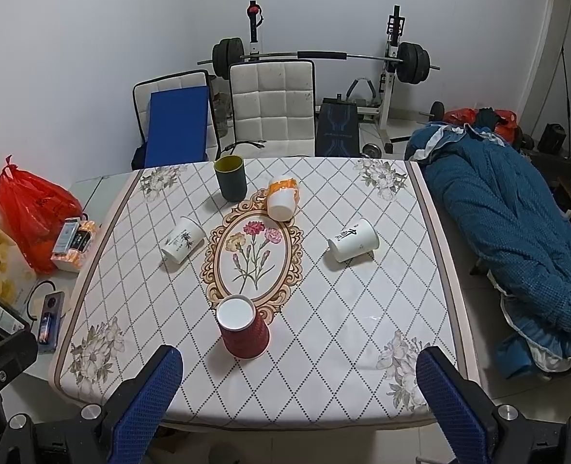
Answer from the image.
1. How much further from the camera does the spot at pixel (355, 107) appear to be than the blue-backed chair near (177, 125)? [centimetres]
91.4 centimetres.
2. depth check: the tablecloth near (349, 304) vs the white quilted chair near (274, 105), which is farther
The white quilted chair.
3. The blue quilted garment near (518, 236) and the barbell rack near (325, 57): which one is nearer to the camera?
The blue quilted garment.
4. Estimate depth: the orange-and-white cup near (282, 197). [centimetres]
67.3 centimetres.
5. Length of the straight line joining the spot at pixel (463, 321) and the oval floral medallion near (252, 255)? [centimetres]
47.3 centimetres.
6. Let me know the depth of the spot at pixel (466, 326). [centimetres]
50.5 centimetres.
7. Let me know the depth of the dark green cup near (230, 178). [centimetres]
70.0 centimetres.
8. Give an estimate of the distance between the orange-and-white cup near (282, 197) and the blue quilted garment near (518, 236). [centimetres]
111.9 centimetres.
